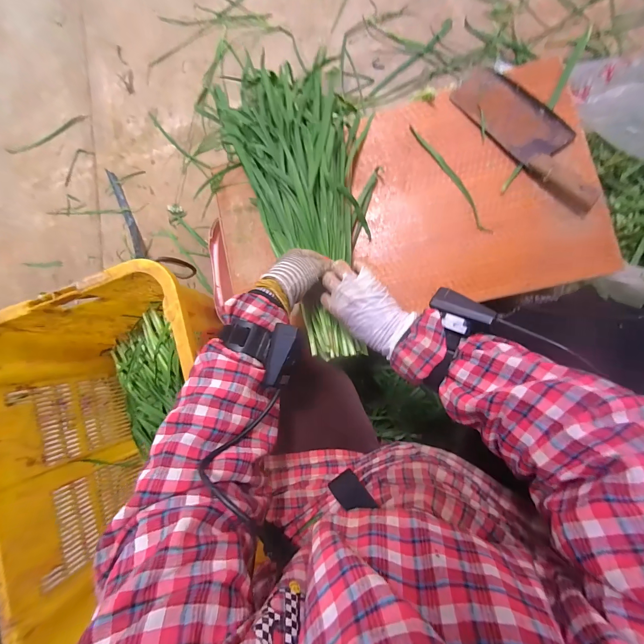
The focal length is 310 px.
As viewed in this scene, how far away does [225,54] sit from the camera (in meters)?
0.93

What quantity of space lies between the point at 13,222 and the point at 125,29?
0.72 meters

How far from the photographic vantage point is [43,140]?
1055mm

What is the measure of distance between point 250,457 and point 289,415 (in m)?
0.13

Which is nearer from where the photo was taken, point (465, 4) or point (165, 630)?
point (165, 630)

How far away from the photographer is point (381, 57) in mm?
862

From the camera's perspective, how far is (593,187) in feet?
1.49

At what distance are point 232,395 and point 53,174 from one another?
1.21 meters

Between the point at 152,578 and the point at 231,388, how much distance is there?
0.15 meters

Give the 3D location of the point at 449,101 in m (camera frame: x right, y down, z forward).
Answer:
(0.213, -0.368, 0.524)

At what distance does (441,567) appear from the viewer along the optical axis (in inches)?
8.43

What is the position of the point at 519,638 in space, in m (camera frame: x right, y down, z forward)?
(0.105, 0.168, 0.167)

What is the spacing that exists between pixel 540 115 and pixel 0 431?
3.728 feet

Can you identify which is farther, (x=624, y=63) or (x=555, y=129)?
(x=624, y=63)

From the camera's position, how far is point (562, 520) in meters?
0.22

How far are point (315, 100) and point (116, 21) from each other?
104.3 cm

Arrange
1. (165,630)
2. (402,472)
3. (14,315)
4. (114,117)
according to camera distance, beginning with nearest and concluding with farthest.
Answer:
(165,630) → (402,472) → (14,315) → (114,117)

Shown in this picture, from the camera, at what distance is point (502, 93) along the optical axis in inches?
19.90

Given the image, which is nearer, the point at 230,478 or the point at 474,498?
the point at 230,478

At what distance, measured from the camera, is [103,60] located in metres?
1.02

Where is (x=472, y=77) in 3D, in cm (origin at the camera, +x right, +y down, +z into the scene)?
(24.9, -40.3, 52.0)

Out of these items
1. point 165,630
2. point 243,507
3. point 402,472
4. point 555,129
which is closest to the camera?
point 165,630

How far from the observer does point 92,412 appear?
2.791 feet
